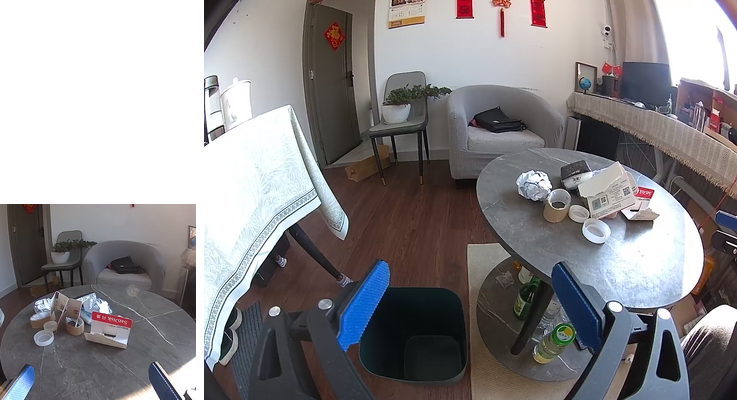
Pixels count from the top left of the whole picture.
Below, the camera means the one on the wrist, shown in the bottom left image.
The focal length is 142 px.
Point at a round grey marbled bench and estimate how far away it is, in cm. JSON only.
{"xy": [114, 370], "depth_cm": 20.6}
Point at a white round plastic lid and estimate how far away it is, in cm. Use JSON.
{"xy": [43, 338], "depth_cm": 27.4}
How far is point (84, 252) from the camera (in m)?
1.59
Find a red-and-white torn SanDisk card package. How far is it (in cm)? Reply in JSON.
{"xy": [109, 329], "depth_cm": 26.5}
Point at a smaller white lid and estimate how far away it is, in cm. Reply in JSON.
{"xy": [50, 326], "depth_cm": 30.6}
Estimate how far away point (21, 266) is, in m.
2.20
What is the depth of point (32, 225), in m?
2.10
